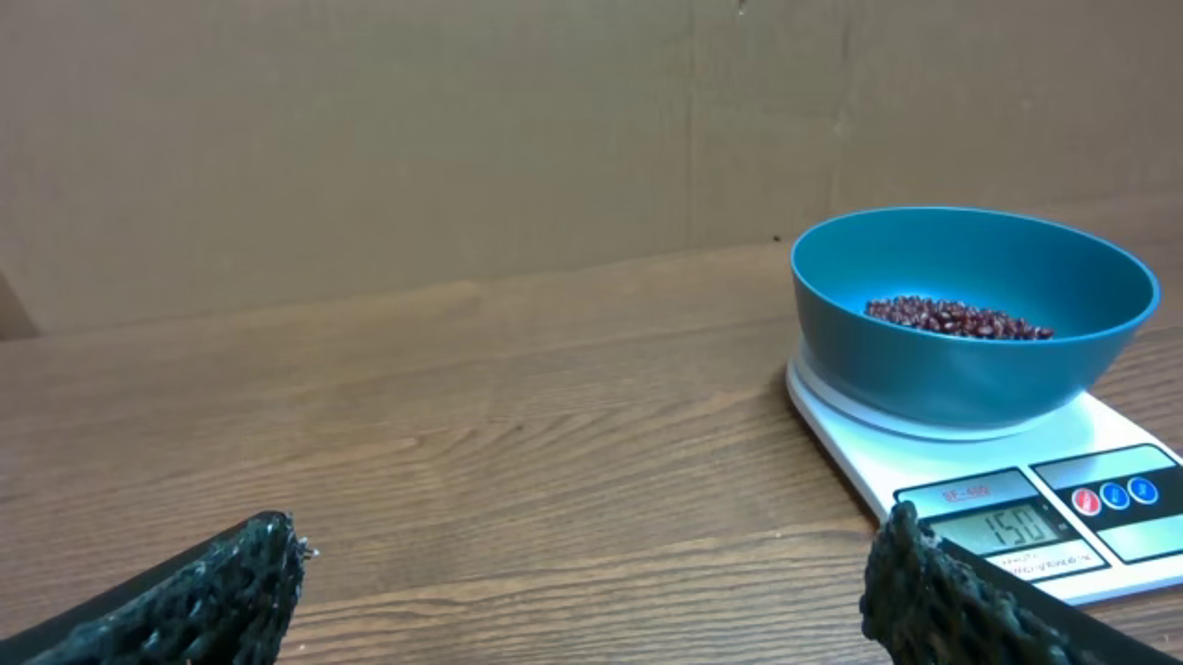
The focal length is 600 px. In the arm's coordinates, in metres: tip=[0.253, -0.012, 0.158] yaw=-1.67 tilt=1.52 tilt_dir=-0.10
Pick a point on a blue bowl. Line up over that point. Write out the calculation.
Blue bowl: at (1004, 261)
Going straight down, the gripper lands: below the image
Offset right in the image ≈ 0.249 m
Offset up in the image ≈ 0.277 m
Image right, in the arm's axes = (cos(yaw), sin(yaw)) = (cos(-1.67), sin(-1.67)) = (-0.099, -0.995)
Image up, in the arm's axes = (-sin(yaw), cos(yaw)) = (0.995, -0.099)
Move = offset right · image right + offset up · image up = 0.249 · (-0.099, -0.995) + 0.277 · (0.995, -0.099) = (0.251, -0.275) m
Goal = tip + move = (0.253, -0.012) + (0.251, -0.275) = (0.504, -0.287) m
Length of the move = √(0.251² + (-0.275)²) = 0.372 m
Lined up already (within 0.02 m)? 0.372 ≥ 0.02, so no
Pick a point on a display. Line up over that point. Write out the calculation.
Display: at (1012, 527)
Going straight down, the gripper lands: below the image
Offset right in the image ≈ 0.181 m
Offset up in the image ≈ 0.128 m
Image right, in the arm's axes = (cos(yaw), sin(yaw)) = (cos(-1.67), sin(-1.67)) = (-0.099, -0.995)
Image up, in the arm's axes = (-sin(yaw), cos(yaw)) = (0.995, -0.099)
Move = offset right · image right + offset up · image up = 0.181 · (-0.099, -0.995) + 0.128 · (0.995, -0.099) = (0.109, -0.193) m
Goal = tip + move = (0.253, -0.012) + (0.109, -0.193) = (0.362, -0.205) m
Length of the move = √(0.109² + (-0.193)²) = 0.222 m
Lined up already (within 0.02 m)? 0.222 ≥ 0.02, so no
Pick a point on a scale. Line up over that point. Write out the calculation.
Scale: at (1048, 492)
Going straight down, the gripper lands: below the image
Offset right in the image ≈ 0.209 m
Offset up in the image ≈ 0.145 m
Image right, in the arm's axes = (cos(yaw), sin(yaw)) = (cos(-1.67), sin(-1.67)) = (-0.099, -0.995)
Image up, in the arm's axes = (-sin(yaw), cos(yaw)) = (0.995, -0.099)
Move = offset right · image right + offset up · image up = 0.209 · (-0.099, -0.995) + 0.145 · (0.995, -0.099) = (0.124, -0.222) m
Goal = tip + move = (0.253, -0.012) + (0.124, -0.222) = (0.377, -0.234) m
Length of the move = √(0.124² + (-0.222)²) = 0.254 m
Lined up already (within 0.02 m)? 0.254 ≥ 0.02, so no
